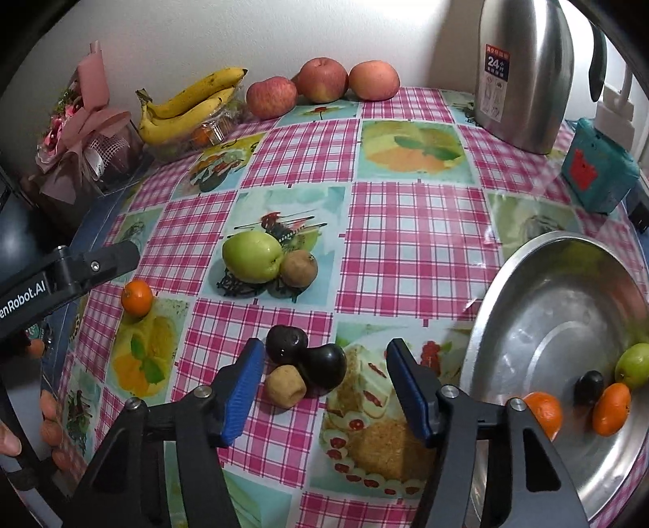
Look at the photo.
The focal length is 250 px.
Which object, the point at <414, 81> or the green apple at pixel <252, 256>, has more distance to the camera? Comparing the point at <414, 81> with the green apple at pixel <252, 256>, the object at greater depth is the point at <414, 81>.
Which object, the small brown fruit at pixel <284, 385> or the brown kiwi at pixel <299, 267>, has more distance to the camera? Comparing the small brown fruit at pixel <284, 385> with the brown kiwi at pixel <299, 267>, the object at greater depth is the brown kiwi.
Which object, the point at <522, 216> or the steel bowl at pixel <527, 308>, has more distance to the camera? Comparing the point at <522, 216> with the steel bowl at pixel <527, 308>, the object at greater depth is the point at <522, 216>.
Which object, the point at <383, 375> or the point at <239, 95>, has more distance to the camera? Comparing the point at <383, 375> with the point at <239, 95>, the object at greater depth is the point at <239, 95>.
